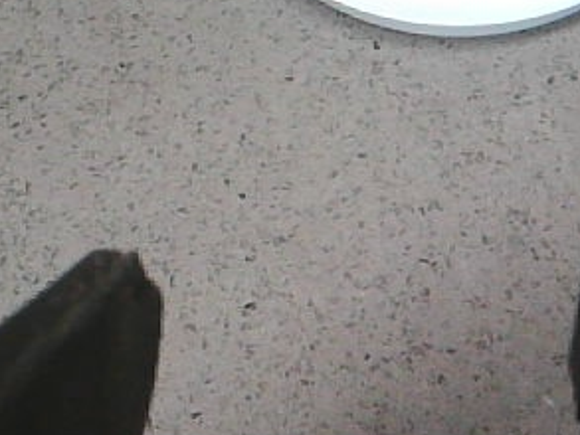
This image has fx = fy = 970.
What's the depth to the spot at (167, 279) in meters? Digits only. 0.311
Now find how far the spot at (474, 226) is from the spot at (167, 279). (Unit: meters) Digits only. 0.097
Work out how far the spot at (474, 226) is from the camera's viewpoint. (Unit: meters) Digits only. 0.304
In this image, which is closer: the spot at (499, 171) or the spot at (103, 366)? spot at (103, 366)
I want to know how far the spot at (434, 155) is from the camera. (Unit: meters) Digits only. 0.316
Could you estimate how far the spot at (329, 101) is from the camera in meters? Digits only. 0.330
